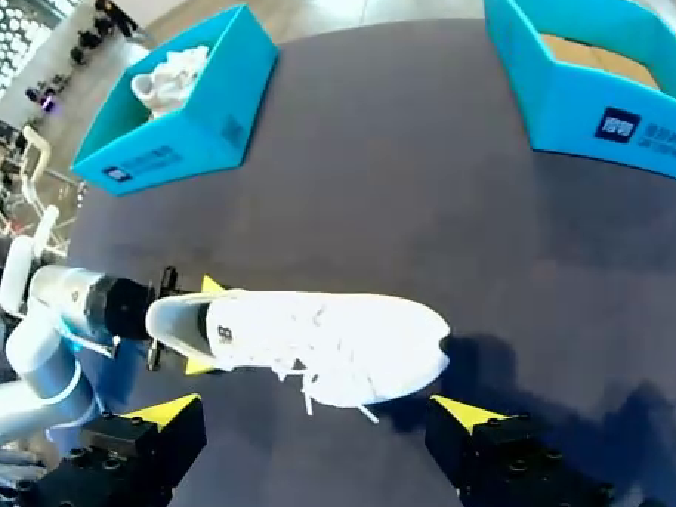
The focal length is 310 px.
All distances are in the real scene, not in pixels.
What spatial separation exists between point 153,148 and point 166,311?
0.276m

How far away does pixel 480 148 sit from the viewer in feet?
1.118

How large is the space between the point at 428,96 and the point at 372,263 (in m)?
0.258

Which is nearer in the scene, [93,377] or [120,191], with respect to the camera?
[93,377]

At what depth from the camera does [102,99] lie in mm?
2940

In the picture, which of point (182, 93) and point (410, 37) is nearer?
point (410, 37)

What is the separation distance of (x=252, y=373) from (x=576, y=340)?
36.5 centimetres

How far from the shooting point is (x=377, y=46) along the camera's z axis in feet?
1.498

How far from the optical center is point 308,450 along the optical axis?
0.287 m

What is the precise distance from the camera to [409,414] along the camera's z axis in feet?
0.894

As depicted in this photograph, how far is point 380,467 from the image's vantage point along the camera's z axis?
260 mm

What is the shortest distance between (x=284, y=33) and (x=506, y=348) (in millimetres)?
2611

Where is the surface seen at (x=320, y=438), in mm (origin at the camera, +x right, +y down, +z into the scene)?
(-17, 195, 288)

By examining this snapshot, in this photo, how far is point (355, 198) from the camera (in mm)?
368

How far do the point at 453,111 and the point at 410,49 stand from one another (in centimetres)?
16.8

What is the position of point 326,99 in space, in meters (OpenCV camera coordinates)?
(-0.015, -0.241, 0.443)

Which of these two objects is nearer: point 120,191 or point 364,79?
point 364,79

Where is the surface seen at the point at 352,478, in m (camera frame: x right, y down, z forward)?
(0.020, 0.233, 0.263)

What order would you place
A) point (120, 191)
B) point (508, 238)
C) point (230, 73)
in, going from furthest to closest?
point (120, 191) → point (230, 73) → point (508, 238)

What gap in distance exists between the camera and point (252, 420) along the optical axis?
31.6 cm

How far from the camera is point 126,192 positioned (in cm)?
54.5

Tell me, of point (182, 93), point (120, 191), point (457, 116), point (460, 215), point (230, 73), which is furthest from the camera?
point (120, 191)

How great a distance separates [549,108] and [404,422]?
1.187 ft
